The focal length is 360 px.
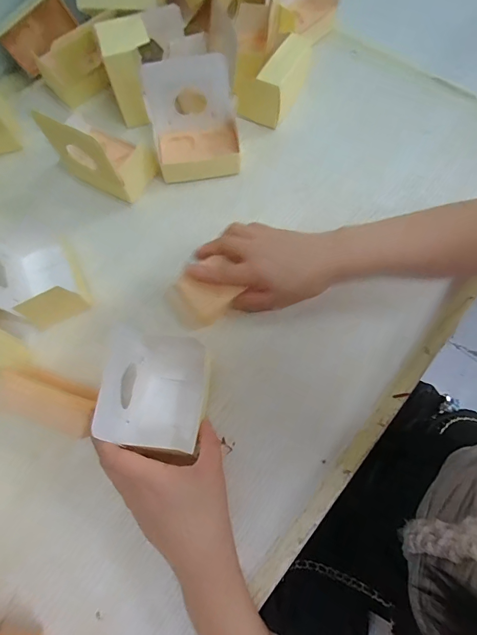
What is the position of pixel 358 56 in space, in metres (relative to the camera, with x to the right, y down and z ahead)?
(0.171, -0.375, 0.521)

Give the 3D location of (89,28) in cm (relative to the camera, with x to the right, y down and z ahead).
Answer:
(-17.4, -33.8, 42.4)

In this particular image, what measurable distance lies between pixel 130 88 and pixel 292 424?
43.1 cm

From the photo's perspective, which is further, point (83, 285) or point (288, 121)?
point (288, 121)

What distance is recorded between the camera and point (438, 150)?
0.468 meters

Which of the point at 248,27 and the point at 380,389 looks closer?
the point at 380,389

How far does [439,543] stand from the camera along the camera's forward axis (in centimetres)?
30.0

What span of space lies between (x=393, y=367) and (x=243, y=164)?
12.03 inches

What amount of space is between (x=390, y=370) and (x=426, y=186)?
0.241m

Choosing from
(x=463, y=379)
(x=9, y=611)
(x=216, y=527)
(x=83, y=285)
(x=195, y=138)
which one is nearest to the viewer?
(x=216, y=527)

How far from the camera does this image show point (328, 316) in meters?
0.400

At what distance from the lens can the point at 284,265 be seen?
1.166ft

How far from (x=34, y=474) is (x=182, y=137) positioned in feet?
1.336

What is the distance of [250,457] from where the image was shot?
34.5 cm

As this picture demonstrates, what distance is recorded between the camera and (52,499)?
0.337m

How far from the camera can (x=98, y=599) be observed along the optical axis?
1.010 ft

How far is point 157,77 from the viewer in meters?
0.406

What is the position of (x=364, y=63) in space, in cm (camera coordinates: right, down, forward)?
(17.6, -35.7, 50.9)

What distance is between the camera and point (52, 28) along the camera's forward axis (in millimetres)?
499

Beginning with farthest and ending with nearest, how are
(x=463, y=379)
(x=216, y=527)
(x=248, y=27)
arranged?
1. (x=463, y=379)
2. (x=248, y=27)
3. (x=216, y=527)

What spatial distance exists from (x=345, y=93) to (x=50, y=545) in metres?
0.610

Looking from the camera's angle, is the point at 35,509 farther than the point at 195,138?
No

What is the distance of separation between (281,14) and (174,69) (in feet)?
0.698
